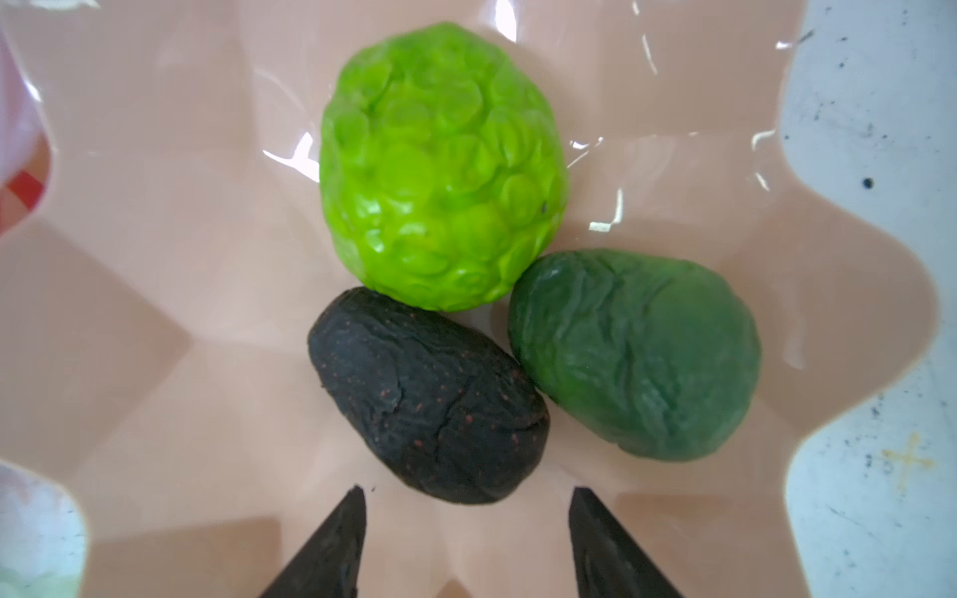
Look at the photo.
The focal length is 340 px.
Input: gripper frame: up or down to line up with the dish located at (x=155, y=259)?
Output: up
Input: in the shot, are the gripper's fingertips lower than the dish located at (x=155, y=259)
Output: yes
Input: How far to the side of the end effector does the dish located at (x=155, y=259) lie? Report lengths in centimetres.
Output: 9.9 cm left
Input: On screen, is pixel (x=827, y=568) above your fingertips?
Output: no
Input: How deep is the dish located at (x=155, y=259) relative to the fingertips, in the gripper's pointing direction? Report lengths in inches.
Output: about 1.7 in
